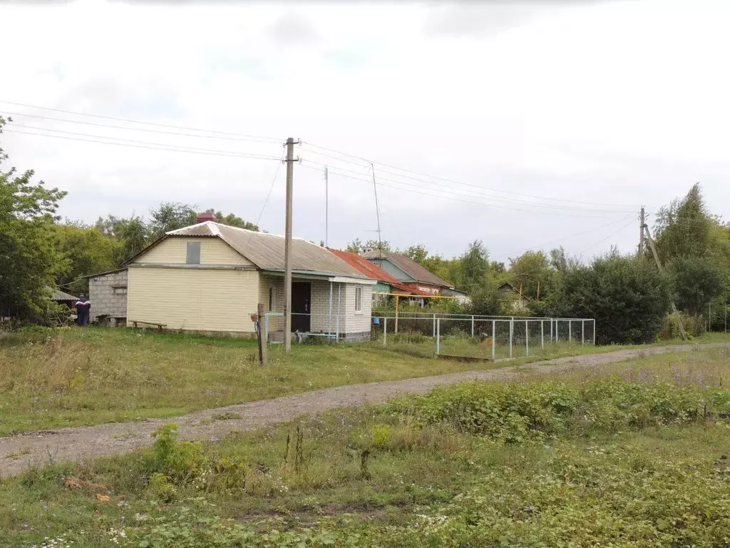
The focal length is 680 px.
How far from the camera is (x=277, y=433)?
989 cm

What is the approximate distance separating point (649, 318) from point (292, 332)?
18.4m

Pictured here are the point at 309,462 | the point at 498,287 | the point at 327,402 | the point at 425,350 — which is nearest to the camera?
the point at 309,462

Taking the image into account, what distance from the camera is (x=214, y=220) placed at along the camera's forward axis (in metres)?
34.0

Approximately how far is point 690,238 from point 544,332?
34760 millimetres

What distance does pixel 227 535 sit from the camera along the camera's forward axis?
5.06m

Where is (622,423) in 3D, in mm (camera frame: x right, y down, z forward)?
(4072, 2360, 10742)

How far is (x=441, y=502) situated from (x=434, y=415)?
3.83 m

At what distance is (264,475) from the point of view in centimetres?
724

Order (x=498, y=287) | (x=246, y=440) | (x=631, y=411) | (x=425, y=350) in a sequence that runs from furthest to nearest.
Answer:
1. (x=498, y=287)
2. (x=425, y=350)
3. (x=631, y=411)
4. (x=246, y=440)

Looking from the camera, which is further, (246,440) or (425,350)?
(425,350)

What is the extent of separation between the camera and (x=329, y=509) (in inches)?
255

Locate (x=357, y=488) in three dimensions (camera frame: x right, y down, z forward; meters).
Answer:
(-0.08, 2.24, 7.11)

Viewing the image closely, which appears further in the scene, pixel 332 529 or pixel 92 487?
pixel 92 487

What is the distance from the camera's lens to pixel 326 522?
225 inches

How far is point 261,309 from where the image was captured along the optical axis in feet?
56.2

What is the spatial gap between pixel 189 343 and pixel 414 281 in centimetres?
2867

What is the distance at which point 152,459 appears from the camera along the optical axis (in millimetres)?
7457

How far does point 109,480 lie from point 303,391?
8154mm

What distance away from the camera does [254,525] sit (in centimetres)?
573

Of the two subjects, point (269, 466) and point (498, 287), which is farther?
point (498, 287)

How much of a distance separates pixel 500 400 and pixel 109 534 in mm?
7046

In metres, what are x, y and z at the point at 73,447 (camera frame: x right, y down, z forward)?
(-3.90, 2.31, 9.08)
